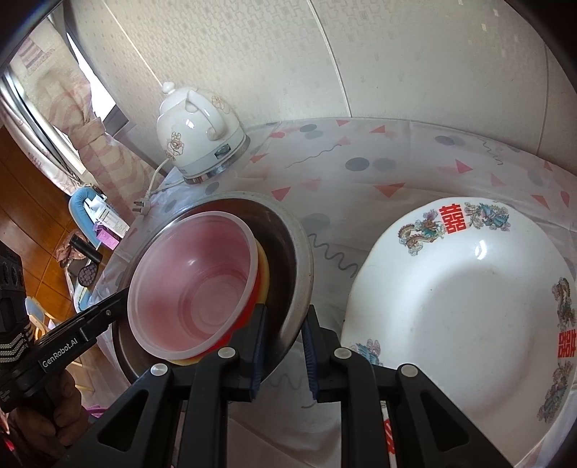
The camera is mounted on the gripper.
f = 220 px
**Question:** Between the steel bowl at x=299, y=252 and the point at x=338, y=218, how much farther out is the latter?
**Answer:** 9.0 cm

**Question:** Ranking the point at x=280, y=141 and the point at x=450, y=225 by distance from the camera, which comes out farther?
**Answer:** the point at x=280, y=141

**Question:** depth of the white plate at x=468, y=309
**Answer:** 11.4 cm

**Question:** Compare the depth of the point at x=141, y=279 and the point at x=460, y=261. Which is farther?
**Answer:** the point at x=141, y=279

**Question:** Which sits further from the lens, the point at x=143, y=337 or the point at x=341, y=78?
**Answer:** the point at x=341, y=78

